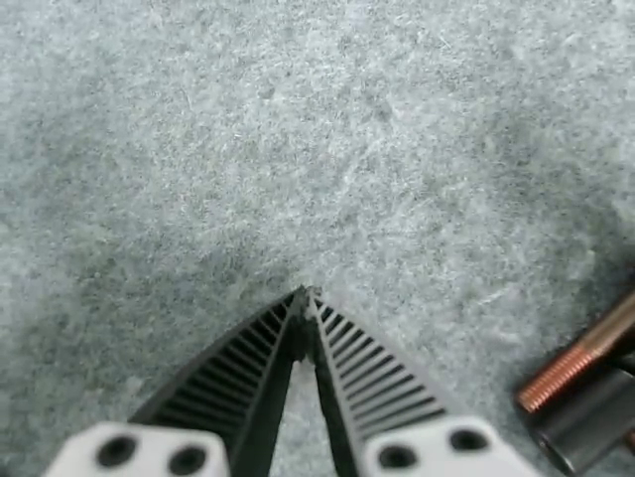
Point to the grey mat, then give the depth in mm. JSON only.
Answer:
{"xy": [299, 119], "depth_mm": 188}

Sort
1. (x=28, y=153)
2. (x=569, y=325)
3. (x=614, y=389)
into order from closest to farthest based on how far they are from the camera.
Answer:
(x=614, y=389) → (x=569, y=325) → (x=28, y=153)

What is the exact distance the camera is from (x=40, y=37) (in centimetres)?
20.6

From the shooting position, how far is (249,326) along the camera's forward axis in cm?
11.4

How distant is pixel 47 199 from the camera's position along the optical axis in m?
0.180

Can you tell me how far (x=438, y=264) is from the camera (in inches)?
6.55

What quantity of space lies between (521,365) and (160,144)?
6.38 inches

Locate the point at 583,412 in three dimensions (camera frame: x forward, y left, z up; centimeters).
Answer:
(13.7, -8.1, -5.3)

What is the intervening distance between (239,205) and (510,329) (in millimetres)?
110

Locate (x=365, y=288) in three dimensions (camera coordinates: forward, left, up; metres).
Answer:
(0.164, -0.018, -0.018)

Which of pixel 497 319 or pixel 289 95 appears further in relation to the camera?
pixel 289 95

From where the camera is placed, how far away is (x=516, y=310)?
0.526 feet

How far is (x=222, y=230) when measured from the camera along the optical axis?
0.173m

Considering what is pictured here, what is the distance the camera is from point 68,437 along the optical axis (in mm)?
151

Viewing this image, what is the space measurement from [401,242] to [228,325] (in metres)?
0.071

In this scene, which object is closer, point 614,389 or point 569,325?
point 614,389

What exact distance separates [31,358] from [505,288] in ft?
0.566

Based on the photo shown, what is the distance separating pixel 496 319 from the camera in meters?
0.160
